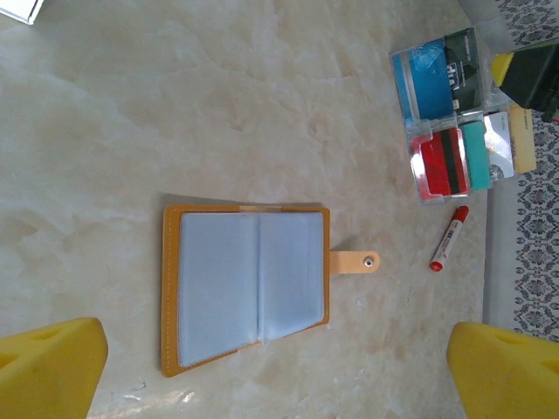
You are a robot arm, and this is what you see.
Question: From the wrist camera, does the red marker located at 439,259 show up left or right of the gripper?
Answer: Right, judging by the image.

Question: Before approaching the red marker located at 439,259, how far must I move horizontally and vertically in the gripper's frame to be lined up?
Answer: Go 228 millimetres to the right and 196 millimetres down.

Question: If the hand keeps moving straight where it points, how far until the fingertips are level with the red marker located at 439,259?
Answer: Looks like 331 millimetres.

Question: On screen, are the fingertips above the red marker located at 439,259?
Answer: No.

